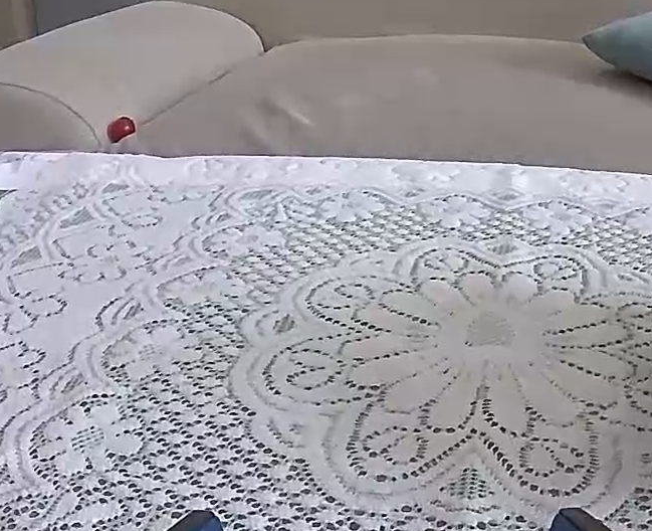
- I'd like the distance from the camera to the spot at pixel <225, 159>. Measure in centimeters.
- The camera is 69.5cm from the spot at pixel <225, 159>.
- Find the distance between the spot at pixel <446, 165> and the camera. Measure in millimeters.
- The camera is 636mm from the spot at pixel <446, 165>.
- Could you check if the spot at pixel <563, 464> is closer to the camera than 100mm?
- no
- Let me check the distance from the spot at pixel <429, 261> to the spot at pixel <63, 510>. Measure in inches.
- Estimated: 10.8in.
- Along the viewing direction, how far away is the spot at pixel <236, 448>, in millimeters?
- Depth: 322mm.
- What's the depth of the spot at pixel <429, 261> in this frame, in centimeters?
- That's 47.2cm.
